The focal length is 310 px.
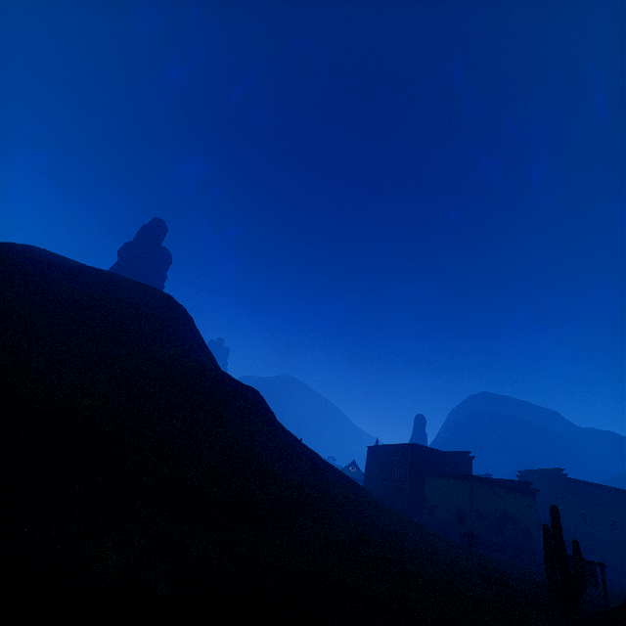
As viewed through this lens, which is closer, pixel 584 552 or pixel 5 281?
pixel 5 281

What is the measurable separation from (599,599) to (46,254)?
68.6 meters

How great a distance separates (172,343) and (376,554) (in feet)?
96.0

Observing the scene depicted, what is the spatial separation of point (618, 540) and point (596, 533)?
2895mm

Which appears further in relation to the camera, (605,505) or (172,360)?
(605,505)

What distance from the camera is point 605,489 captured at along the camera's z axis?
48.2 meters

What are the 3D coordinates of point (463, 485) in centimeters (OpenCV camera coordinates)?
(1970, 2265, 4106)

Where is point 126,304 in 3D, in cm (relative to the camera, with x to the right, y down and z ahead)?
(-2080, -93, 3494)

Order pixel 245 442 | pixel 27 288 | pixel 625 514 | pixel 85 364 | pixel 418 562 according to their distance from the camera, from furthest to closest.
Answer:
1. pixel 625 514
2. pixel 27 288
3. pixel 245 442
4. pixel 85 364
5. pixel 418 562

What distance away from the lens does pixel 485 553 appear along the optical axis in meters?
33.7

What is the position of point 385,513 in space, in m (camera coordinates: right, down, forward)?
(7.76, 21.29, 33.31)

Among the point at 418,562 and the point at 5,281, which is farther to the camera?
the point at 5,281

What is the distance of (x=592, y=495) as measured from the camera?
1893 inches

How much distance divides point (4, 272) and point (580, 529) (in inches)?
3025

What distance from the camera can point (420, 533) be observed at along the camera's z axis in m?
30.8

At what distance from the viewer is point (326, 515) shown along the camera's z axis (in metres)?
21.3

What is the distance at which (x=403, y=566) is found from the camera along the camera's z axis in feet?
51.1

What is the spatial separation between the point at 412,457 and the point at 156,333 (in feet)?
141

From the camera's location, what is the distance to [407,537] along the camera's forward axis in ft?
92.5

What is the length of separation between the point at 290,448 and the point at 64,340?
22.7 meters

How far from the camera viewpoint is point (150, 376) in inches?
917

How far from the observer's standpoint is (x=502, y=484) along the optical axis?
1665 inches

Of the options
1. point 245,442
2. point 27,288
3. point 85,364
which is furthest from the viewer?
point 27,288
